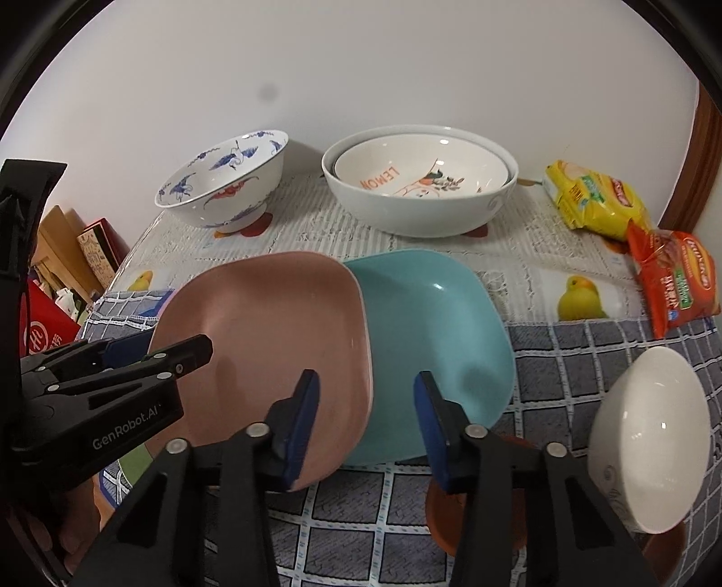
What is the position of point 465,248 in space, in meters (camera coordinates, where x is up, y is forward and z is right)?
(0.056, 0.245, 0.092)

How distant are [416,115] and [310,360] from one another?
32.5cm

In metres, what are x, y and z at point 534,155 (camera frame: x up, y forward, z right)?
(0.219, 0.302, 0.242)

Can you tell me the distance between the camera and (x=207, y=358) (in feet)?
0.505

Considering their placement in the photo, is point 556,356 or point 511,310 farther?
point 511,310

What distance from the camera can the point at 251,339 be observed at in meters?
0.172

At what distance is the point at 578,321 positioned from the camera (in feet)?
0.606

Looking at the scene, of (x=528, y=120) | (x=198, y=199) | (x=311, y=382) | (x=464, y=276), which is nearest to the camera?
(x=311, y=382)

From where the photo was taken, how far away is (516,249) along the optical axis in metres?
0.245

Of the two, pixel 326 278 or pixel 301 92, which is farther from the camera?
pixel 301 92

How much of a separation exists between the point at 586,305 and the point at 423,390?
0.648ft

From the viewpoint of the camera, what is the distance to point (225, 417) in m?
0.142

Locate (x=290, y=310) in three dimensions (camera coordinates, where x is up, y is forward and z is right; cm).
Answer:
(-0.2, 17.7, -4.9)

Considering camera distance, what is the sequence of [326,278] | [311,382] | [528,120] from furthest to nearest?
[528,120], [326,278], [311,382]

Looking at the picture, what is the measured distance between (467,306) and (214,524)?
0.229 m

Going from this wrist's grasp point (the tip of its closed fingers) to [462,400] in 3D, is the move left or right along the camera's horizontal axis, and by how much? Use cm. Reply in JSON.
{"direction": "right", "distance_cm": 5.8}

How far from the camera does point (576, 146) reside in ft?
0.882

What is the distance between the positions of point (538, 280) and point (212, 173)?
1.406 ft

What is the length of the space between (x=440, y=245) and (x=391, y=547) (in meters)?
0.241

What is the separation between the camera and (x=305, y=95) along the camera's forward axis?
28.0 cm

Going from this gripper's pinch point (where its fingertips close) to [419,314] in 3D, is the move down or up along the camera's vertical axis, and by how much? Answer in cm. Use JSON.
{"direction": "up", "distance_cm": 3.1}

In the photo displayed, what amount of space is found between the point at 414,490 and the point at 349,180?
0.284 meters

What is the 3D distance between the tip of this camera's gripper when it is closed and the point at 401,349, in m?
0.067

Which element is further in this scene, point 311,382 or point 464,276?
point 464,276

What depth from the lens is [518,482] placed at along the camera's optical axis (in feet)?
0.208

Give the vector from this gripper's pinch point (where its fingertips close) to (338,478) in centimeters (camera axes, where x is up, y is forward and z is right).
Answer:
(-6.3, 1.2, -1.8)

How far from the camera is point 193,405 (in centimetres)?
14.3
